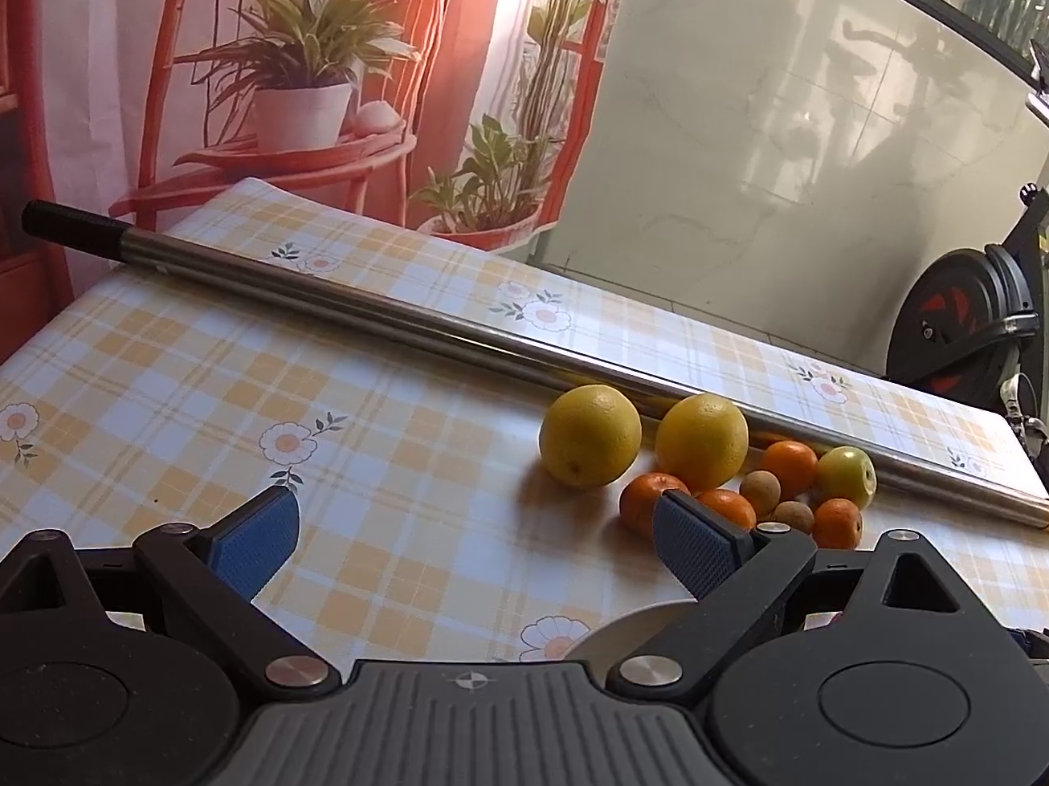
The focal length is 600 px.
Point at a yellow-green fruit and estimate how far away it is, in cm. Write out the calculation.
Location: (589, 438)
Endpoints: (539, 443), (641, 430)
Span in pixels = √((641 − 539)² + (443 − 430)²) = 103 px
Physical span ≈ 5.6 cm
Distance = focal length × physical span / span in pixels = 600 × 5.6 / 103 = 32.6 cm
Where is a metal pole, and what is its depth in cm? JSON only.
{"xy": [437, 333], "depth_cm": 38.4}
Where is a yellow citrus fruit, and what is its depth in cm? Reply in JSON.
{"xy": [700, 441], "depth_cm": 31.9}
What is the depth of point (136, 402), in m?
0.308
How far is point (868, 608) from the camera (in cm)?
6.4
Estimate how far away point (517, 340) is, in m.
0.383
